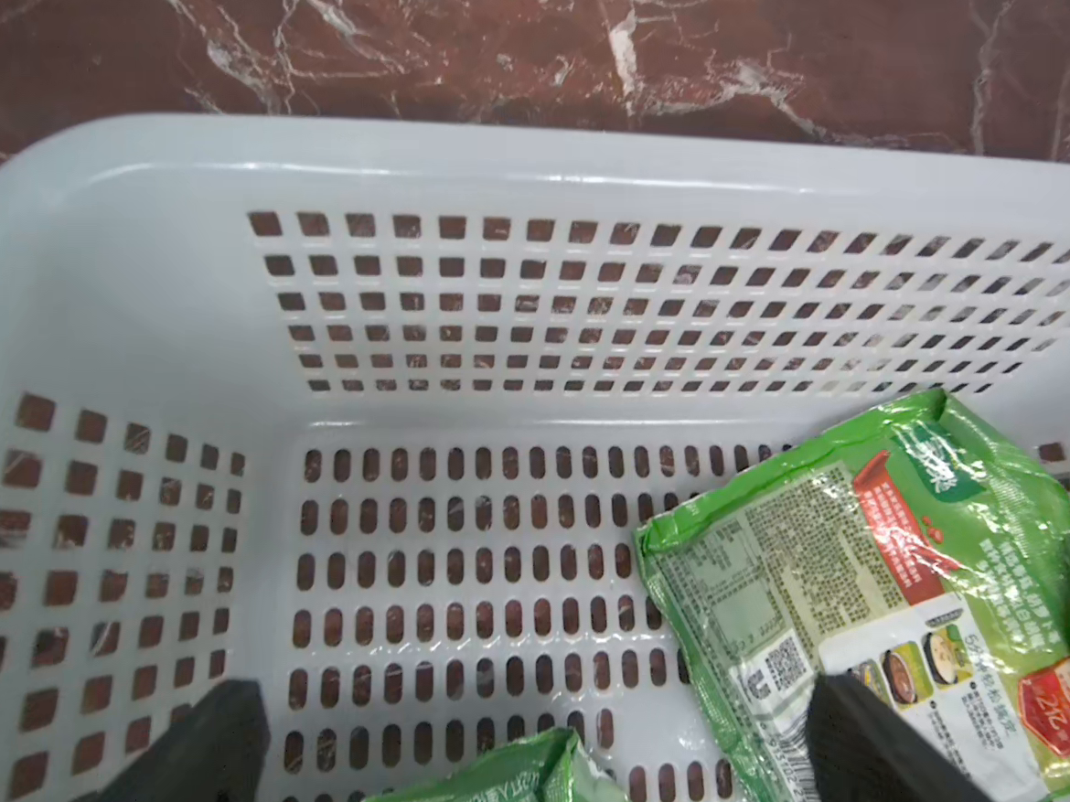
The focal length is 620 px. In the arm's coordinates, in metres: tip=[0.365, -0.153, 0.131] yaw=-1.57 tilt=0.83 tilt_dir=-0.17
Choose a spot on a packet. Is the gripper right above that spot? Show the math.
Packet: at (886, 556)
Spot straight below the gripper: (472, 645)
Error right in the picture ≈ 0.146 m
Error up in the picture ≈ 0.026 m
Picture right, in the arm's axes = (cos(yaw), sin(yaw)) = (cos(-1.57), sin(-1.57)) = (0.001, -1.000)
Picture up, in the arm's axes = (-sin(yaw), cos(yaw)) = (1.000, 0.001)
Move = error right × picture right + error up × picture up = 0.146 × (0.001, -1.000) + 0.026 × (1.000, 0.001) = (0.026, -0.146) m
Target = tip + move = (0.365, -0.153) + (0.026, -0.146) = (0.391, -0.299) m
Length of the move = √(0.026² + (-0.146)²) = 0.148 m
Lined up (within 0.02 m)? 0.148 ≥ 0.02, so no
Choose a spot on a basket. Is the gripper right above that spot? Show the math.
Basket: at (307, 385)
Spot straight below the gripper: (472, 645)
Error right in the picture ≈ -0.056 m
Error up in the picture ≈ 0.073 m
Picture right, in the arm's axes = (cos(yaw), sin(yaw)) = (cos(-1.57), sin(-1.57)) = (0.001, -1.000)
Picture up, in the arm's axes = (-sin(yaw), cos(yaw)) = (1.000, 0.001)
Move = error right × picture right + error up × picture up = -0.056 × (0.001, -1.000) + 0.073 × (1.000, 0.001) = (0.073, 0.056) m
Target = tip + move = (0.365, -0.153) + (0.073, 0.056) = (0.438, -0.097) m
Length of the move = √(0.073² + 0.056²) = 0.092 m
Lined up (within 0.02 m)? 0.092 ≥ 0.02, so no
